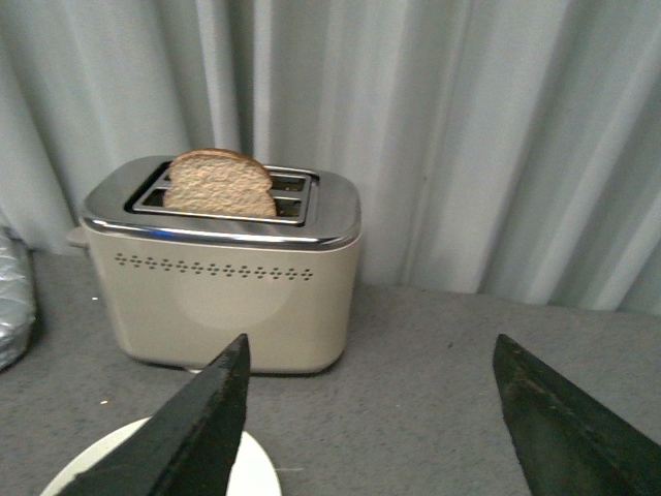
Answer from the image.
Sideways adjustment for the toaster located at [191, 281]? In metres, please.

0.131 m to the left

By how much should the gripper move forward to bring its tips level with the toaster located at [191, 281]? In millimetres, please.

approx. 223 mm

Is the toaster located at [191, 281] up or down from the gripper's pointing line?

down

